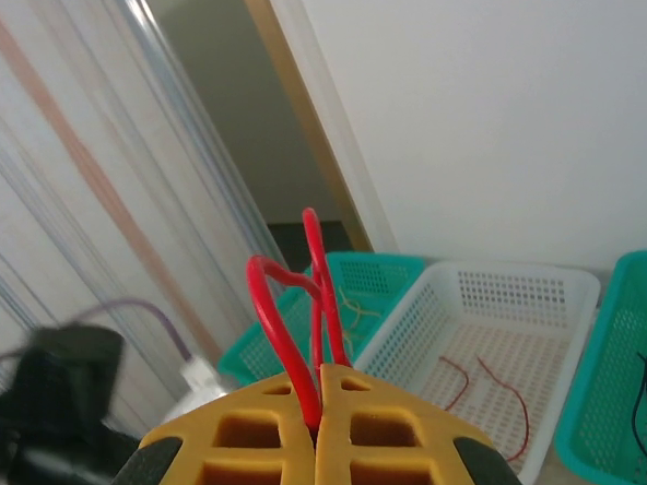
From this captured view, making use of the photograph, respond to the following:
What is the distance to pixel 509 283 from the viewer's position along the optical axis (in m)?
0.683

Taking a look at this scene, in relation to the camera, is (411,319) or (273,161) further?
(273,161)

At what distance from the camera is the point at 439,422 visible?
6.9 cm

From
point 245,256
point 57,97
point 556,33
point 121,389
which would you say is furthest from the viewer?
point 245,256

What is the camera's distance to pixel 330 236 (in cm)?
304.4

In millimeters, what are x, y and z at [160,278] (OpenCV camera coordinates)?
(-329, 71, 861)

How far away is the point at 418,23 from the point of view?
24.63 inches

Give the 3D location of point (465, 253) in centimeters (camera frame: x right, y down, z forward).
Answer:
(27.4, 2.2, 83.9)

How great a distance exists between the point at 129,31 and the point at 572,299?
2.951ft

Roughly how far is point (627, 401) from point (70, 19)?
1.015 meters

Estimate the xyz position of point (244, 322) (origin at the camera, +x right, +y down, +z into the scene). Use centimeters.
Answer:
(-18.7, 18.9, 101.6)

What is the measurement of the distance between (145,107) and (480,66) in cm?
61.7

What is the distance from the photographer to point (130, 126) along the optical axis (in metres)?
0.812

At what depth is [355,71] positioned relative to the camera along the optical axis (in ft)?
2.414

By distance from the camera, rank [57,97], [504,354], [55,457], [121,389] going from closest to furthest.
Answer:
[55,457] → [504,354] → [57,97] → [121,389]

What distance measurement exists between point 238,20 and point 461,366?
2.507 metres

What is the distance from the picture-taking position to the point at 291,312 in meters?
0.875

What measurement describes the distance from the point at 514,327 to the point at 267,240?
22.76 inches

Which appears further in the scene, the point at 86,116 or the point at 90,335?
the point at 86,116

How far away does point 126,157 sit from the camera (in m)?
0.808

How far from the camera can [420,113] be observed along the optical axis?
71.0cm

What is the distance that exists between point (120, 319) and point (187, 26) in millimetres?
2587

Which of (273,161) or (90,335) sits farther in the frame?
(273,161)
